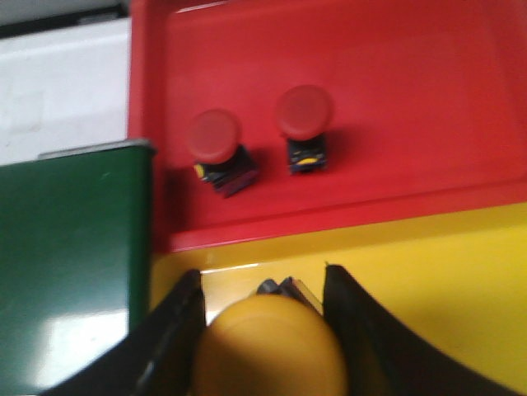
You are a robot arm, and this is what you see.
Does hugging the right side of the frame give less or more clearance from the yellow tray seen at <447, 272> than hugging the left side? Answer: Less
Which side edge of the image is the red tray seen at <423, 77> close to, left or right? Answer: Right
After a quarter turn to the left, which edge would the yellow tray seen at <447, 272> be closer to, the top or bottom? Answer: Top
